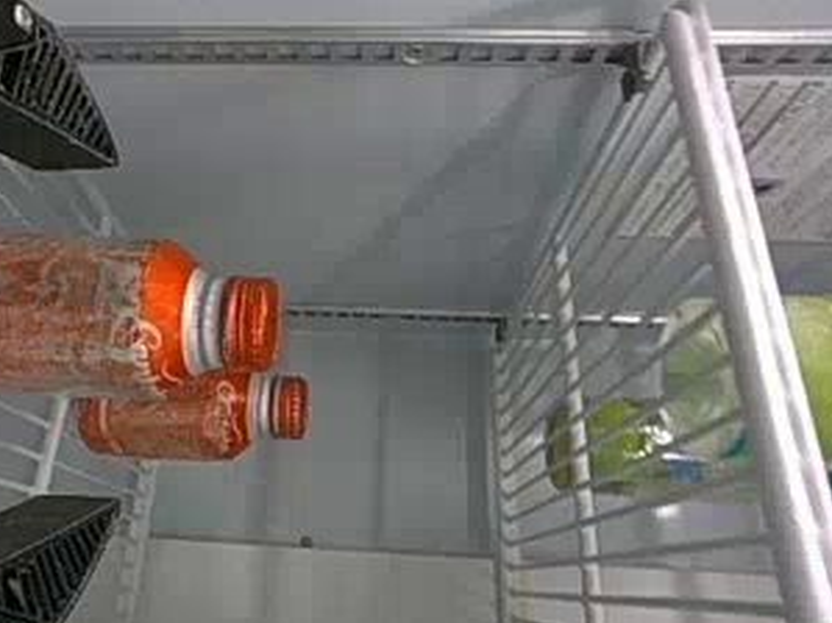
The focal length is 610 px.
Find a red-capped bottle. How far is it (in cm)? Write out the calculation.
Location: (59, 315)
Edges: (95, 392), (101, 239)
Size in the image = sqrt((101 - 95)^2 + (392 - 239)^2) = 153 px
Physical size ≈ 5.8 cm
Distance = focal length * physical size / size in the image = 610 * 5.8 / 153 = 23.1 cm
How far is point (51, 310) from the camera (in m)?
0.222
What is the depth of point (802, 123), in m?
0.287
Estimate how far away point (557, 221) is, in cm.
35.5
